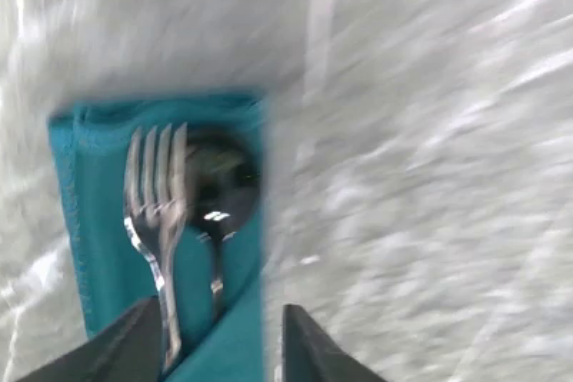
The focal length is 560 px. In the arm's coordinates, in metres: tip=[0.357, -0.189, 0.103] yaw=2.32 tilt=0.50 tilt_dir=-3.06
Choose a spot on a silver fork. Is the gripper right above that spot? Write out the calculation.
Silver fork: at (155, 206)
Going straight down, the gripper lands at: (164, 198)
Offset right in the image ≈ -0.003 m
Offset up in the image ≈ -0.004 m
Image right, in the arm's axes = (cos(yaw), sin(yaw)) = (cos(2.32), sin(2.32)) = (-0.681, 0.732)
Image up, in the arm's axes = (-sin(yaw), cos(yaw)) = (-0.732, -0.681)
Move = offset right · image right + offset up · image up = -0.003 · (-0.681, 0.732) + (-0.004) · (-0.732, -0.681) = (0.005, 0.001) m
New position = tip + move = (0.357, -0.189) + (0.005, 0.001) = (0.362, -0.188) m
Distance to move = √(0.005² + 0.001²) = 0.005 m
Lined up (within 0.02 m)? 0.005 < 0.02, so yes
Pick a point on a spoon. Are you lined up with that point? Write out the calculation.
Spoon: at (222, 170)
Going straight down, the gripper lands at: (164, 198)
Offset right in the image ≈ 0.023 m
Offset up in the image ≈ 0.009 m
Image right, in the arm's axes = (cos(yaw), sin(yaw)) = (cos(2.32), sin(2.32)) = (-0.681, 0.732)
Image up, in the arm's axes = (-sin(yaw), cos(yaw)) = (-0.732, -0.681)
Move = offset right · image right + offset up · image up = 0.023 · (-0.681, 0.732) + 0.009 · (-0.732, -0.681) = (-0.022, 0.011) m
New position = tip + move = (0.357, -0.189) + (-0.022, 0.011) = (0.335, -0.178) m
Distance to move = √((-0.022)² + 0.011²) = 0.025 m
Lined up (within 0.02 m)? 0.025 ≥ 0.02, so no
